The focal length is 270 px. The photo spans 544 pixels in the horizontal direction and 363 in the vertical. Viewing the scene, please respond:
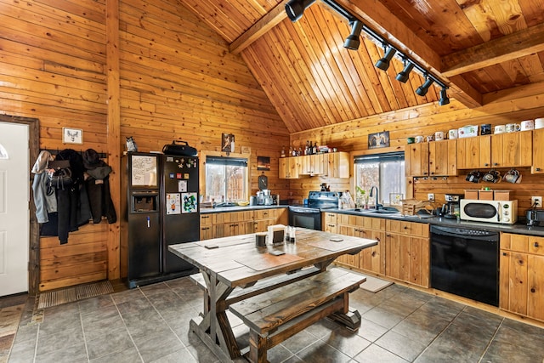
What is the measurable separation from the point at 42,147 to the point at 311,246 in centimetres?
370

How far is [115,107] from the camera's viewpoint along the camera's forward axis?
4.01 m

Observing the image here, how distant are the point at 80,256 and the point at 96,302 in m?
0.90

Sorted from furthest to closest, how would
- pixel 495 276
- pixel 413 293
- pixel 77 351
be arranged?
pixel 413 293 > pixel 495 276 > pixel 77 351

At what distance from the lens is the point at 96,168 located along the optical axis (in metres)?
3.71

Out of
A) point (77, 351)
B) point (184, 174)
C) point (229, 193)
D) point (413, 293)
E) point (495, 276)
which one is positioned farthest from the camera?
point (229, 193)

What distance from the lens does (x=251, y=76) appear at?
18.8 feet

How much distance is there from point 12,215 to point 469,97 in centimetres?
596

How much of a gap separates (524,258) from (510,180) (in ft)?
3.41

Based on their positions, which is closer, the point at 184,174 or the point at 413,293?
the point at 413,293

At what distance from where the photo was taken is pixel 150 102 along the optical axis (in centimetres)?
441

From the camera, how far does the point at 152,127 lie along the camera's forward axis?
444 centimetres

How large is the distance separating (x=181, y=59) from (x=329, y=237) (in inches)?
159

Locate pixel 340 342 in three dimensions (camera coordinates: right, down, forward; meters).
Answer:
(0.62, 1.46, 2.42)

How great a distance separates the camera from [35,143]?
3.44 meters

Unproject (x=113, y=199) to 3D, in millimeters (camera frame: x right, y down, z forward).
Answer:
(-2370, 267, 3977)

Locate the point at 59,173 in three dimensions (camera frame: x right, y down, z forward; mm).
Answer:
(-2719, -98, 3410)

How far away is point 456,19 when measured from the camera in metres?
2.24

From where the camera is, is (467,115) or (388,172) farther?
(388,172)

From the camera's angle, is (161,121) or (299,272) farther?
(161,121)

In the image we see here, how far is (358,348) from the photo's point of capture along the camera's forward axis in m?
2.33

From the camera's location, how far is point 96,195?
3.75 metres

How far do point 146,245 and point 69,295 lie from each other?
3.46 feet
